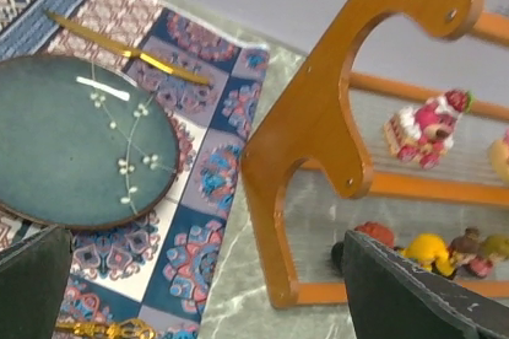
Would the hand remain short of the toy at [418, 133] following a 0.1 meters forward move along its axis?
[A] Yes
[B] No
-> A
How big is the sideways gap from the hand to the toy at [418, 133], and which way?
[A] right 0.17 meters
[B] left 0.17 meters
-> A
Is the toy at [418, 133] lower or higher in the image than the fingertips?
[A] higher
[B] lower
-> A
